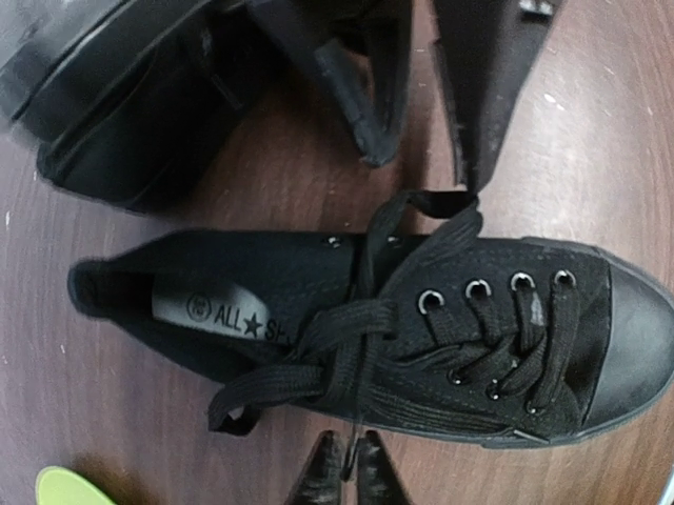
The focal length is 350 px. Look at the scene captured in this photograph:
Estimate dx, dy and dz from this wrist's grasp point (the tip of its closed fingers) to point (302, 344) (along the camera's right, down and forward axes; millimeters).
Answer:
(-13, -30, 5)

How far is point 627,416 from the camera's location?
0.101 metres

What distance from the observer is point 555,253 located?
4.46 inches

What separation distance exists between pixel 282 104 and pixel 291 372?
140mm

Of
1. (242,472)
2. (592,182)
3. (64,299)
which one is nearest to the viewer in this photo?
(592,182)

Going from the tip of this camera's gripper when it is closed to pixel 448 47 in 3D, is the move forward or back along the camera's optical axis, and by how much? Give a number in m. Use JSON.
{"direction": "back", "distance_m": 0.023}

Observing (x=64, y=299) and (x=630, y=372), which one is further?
(x=64, y=299)

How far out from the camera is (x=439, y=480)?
15.1 cm

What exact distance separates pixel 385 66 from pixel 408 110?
0.040 metres

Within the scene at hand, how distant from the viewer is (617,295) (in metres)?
0.101

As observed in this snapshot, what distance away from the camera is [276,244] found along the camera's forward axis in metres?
0.117

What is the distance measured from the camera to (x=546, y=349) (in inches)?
4.12

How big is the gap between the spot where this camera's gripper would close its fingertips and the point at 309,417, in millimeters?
76

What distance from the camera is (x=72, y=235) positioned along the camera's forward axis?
195mm

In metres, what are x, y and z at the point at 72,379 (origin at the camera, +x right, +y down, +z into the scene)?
(-0.195, 0.083, 0.191)

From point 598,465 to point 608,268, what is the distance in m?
0.119

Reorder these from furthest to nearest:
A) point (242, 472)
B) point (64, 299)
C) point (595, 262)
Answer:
point (64, 299), point (242, 472), point (595, 262)

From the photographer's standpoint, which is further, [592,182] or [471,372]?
[592,182]

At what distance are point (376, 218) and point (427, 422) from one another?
7.4cm

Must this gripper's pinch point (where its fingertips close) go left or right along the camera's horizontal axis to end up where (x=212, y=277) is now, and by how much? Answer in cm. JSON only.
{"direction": "left", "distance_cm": 4.6}

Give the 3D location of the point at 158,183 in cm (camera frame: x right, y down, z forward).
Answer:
(-9.1, -3.9, 15.4)

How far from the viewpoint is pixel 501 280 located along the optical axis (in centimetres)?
11.1

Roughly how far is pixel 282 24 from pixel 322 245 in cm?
7.4

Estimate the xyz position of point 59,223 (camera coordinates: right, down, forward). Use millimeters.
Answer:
(-208, -29, 199)

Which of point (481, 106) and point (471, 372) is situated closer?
point (481, 106)

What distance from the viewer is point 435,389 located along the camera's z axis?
0.376 feet

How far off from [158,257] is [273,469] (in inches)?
4.94
